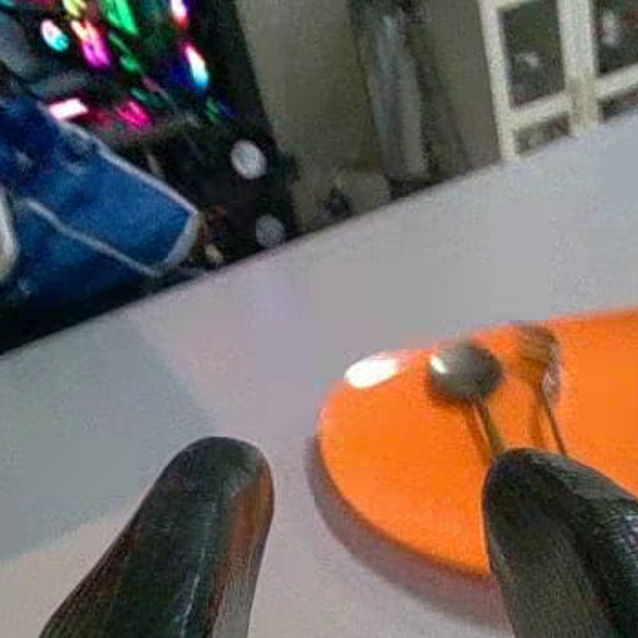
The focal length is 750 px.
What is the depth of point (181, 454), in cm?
9.4
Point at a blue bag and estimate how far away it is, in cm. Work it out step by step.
Pixel: (61, 223)
Edge pixels: (61, 125), (77, 301)
Span in the image = sqrt((77 - 61)^2 + (301 - 125)^2) = 177 px
Real span ≈ 20.5 cm
Depth = focal length * real span / span in the image = 750 * 20.5 / 177 = 86.9 cm
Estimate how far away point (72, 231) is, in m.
0.834
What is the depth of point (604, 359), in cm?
40.0
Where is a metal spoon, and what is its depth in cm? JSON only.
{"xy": [467, 372], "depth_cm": 41.9}
